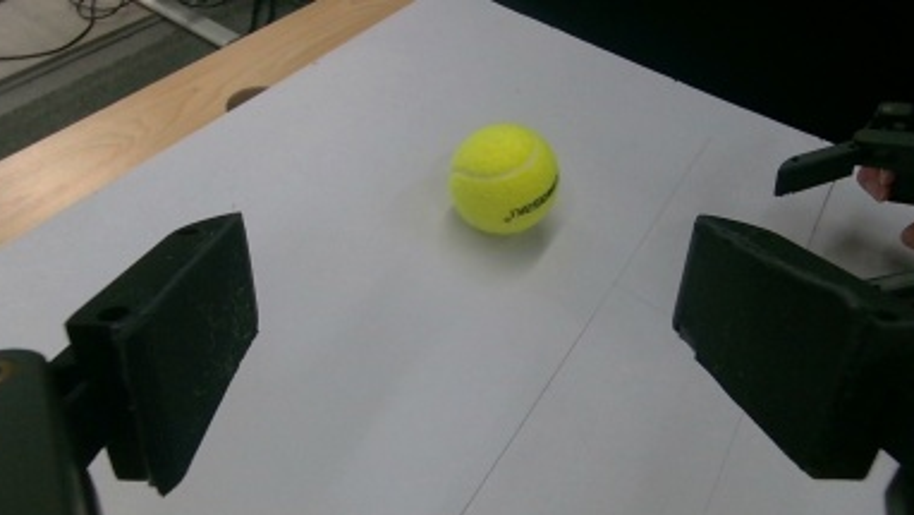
Q1. Quick one: depth of the yellow-green tennis ball? Round it. Tell me briefly.
A1. Around 11 inches.

